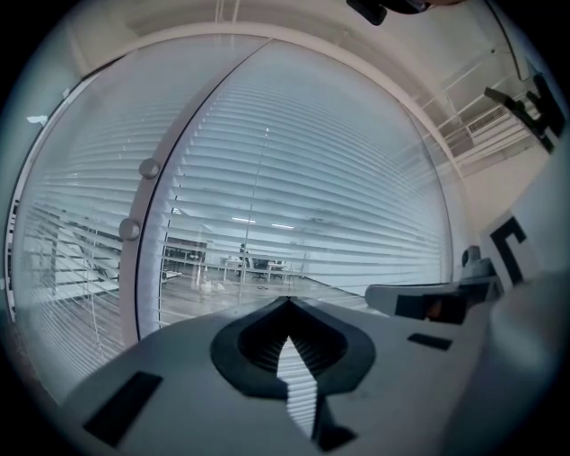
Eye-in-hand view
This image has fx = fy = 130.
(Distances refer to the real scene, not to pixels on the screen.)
What is the Euclidean distance between the spot at (242, 106) and the spot at (169, 215)?

The vector from the spot at (242, 106) to the spot at (169, 215) has a length of 271mm.

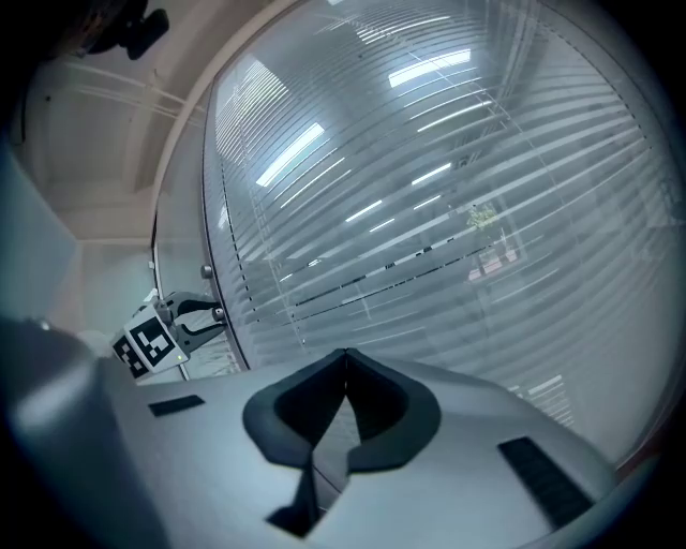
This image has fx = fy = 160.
What is the Euclidean distance between the spot at (432, 365) and the spot at (262, 249)?

The vector from the spot at (432, 365) to the spot at (262, 249) has a length of 258mm.

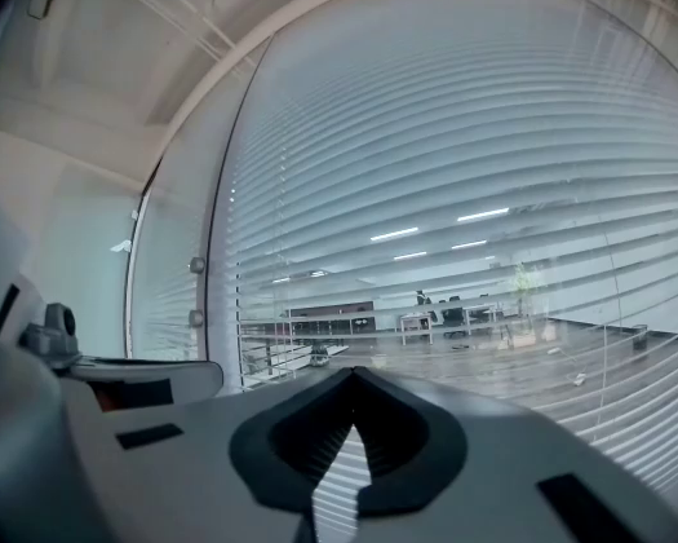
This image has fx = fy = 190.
What is the Euclidean distance between the spot at (389, 135) and the spot at (446, 256)?

The vector from the spot at (389, 135) to the spot at (446, 256) has a length of 157mm.

